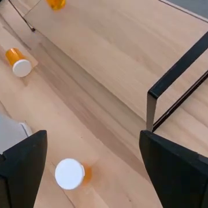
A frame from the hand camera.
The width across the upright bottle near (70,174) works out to 4 cm.
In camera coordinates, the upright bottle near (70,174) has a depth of 28 cm.
